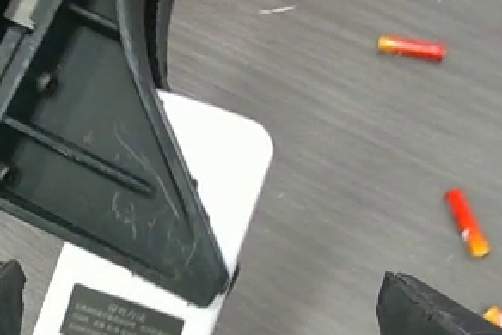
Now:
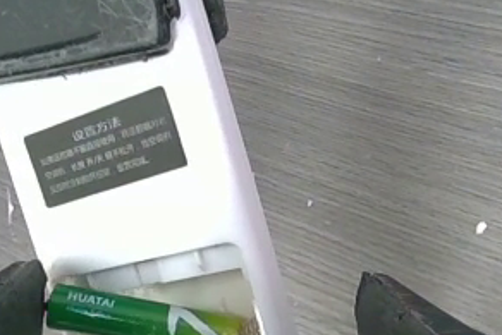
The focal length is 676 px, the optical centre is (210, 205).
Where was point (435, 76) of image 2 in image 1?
[320, 219]
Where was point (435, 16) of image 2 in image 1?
[328, 176]
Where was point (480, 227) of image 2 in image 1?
out of view
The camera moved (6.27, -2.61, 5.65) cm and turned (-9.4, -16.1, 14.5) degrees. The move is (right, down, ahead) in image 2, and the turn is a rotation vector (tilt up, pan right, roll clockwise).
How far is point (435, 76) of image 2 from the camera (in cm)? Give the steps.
Same point in image 1: (320, 219)
Lens distortion: small
With the camera's turn undone = (320, 219) rotated by (9.4, 16.1, -14.5) degrees = (517, 47)
Shift in x = 517 − 435 = 82 px
Pixels from centre = 517 − 210 = 307 px
Depth = (focal length × move right − pixels from centre × move ahead) / shift = (676 × 6.27 − 307 × 5.65) / 82 = (4238.52 − 1734.55) / 82 = 2503.97 / 82 = 30.5 cm
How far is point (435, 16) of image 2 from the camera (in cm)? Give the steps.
Same point in image 1: (328, 176)
Lens distortion: small
With the camera's turn undone = (328, 176) rotated by (9.4, 16.1, -14.5) degrees = (516, -3)
Shift in x = 516 − 435 = 81 px
Pixels from centre = 516 − 210 = 306 px
Depth = (focal length × move right − pixels from centre × move ahead) / shift = (676 × 6.27 − 306 × 5.65) / 81 = (4238.52 − 1728.9) / 81 = 2509.62 / 81 = 31.0 cm
